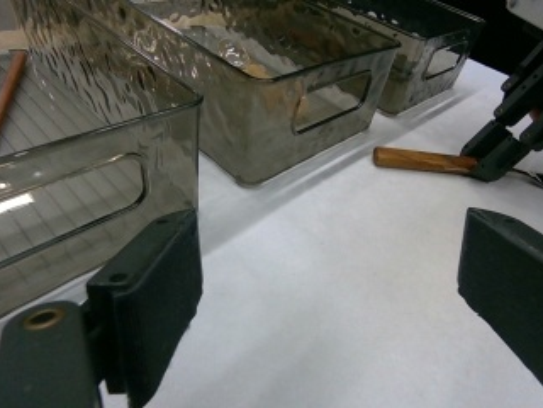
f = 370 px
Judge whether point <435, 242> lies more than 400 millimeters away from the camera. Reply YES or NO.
NO
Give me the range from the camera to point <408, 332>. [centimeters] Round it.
roughly 18 centimeters
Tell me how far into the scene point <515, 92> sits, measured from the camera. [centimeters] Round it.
roughly 28 centimeters
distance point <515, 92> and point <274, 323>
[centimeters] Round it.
roughly 26 centimeters
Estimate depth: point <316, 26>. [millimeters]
roughly 329 millimeters
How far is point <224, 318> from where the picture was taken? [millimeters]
roughly 179 millimeters
